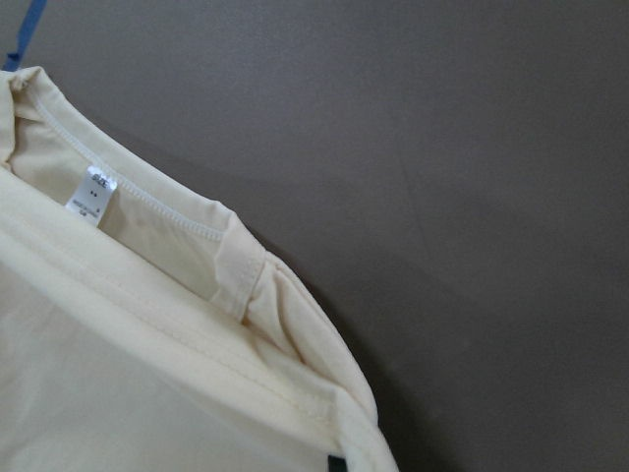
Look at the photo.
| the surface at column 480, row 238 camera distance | 175mm. |
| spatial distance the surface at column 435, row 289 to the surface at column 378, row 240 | 30mm. |
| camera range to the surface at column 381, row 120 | 189mm. |
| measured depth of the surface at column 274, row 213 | 199mm. |
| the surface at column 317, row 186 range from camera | 194mm. |
